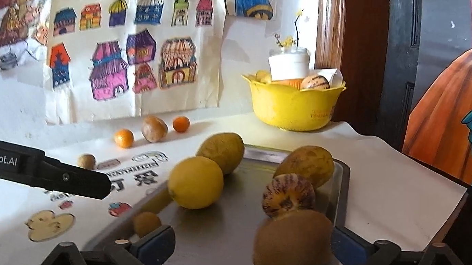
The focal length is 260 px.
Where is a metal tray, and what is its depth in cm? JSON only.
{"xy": [211, 261], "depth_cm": 20.8}
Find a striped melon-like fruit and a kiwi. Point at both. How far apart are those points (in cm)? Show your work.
Striped melon-like fruit: pixel (288, 192), depth ≈ 23.8 cm
Kiwi: pixel (292, 247), depth ≈ 16.2 cm
Offset across the image ≈ 3.0 cm
Depth offset = 23.8 - 16.2 = 7.6 cm
Straight-line distance = sqrt(offset across the image^2 + depth offset^2) = sqrt(3.0^2 + 7.6^2) = 8.2 cm
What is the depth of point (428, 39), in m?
0.50
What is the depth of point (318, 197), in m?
0.30
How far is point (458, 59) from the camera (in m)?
0.45
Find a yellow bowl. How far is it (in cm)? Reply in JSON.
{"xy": [286, 107], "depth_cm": 46.1}
